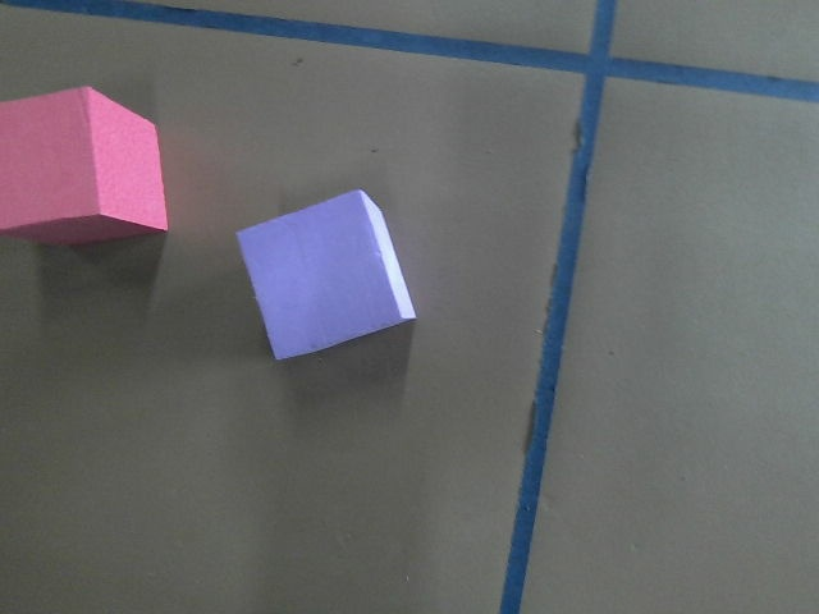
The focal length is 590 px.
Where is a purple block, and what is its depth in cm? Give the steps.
Position in the image: (328, 273)
Edges: (303, 209), (346, 340)
Apparent size = sqrt((346 - 303)^2 + (340 - 209)^2) = 138 px
True size ≈ 6.1 cm
Distance from the camera = focal length * true size / apparent size = 590 * 6.1 / 138 = 26.1 cm
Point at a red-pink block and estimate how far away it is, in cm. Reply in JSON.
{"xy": [77, 164], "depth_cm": 27.1}
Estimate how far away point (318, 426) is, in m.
0.321
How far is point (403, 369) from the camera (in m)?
0.317
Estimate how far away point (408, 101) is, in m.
0.318
